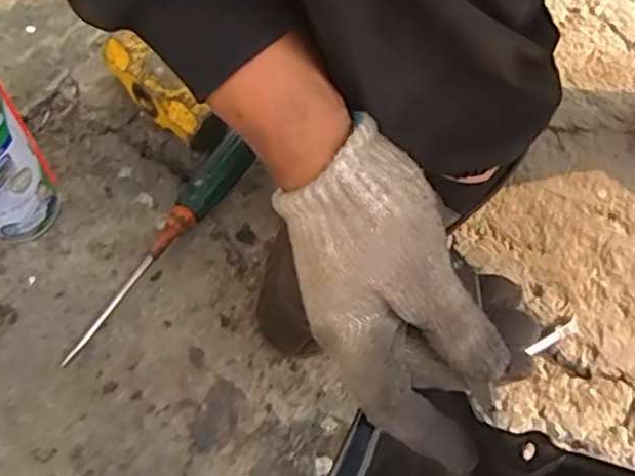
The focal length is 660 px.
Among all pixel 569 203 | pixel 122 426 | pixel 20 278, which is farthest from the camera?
pixel 569 203

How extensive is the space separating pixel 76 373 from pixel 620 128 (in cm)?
49.0

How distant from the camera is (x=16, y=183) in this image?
45.0 centimetres

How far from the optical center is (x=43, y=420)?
0.45 m

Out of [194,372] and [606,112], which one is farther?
[606,112]

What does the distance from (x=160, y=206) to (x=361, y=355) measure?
0.28 m

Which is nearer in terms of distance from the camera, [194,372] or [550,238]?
[194,372]

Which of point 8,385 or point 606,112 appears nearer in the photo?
point 8,385

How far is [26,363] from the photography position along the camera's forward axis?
1.518ft

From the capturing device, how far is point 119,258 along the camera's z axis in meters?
0.51

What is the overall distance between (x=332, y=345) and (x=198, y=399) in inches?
7.15

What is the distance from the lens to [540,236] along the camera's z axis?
0.53 metres

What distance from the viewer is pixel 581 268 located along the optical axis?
52.2 centimetres

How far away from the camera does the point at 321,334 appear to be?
0.32m

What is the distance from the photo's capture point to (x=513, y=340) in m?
0.33

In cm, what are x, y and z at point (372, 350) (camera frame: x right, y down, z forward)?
(2.5, 5.2, 30.7)

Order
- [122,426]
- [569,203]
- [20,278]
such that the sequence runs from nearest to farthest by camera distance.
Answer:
[122,426] < [20,278] < [569,203]

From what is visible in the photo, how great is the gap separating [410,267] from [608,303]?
278mm

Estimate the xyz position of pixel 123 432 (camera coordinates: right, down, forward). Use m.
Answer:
(-0.130, 0.130, 0.444)

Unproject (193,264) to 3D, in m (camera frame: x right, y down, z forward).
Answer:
(-0.095, 0.020, 0.506)

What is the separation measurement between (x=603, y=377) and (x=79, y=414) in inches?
14.53

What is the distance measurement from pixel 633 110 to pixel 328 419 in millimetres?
387

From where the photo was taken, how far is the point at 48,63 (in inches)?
23.15
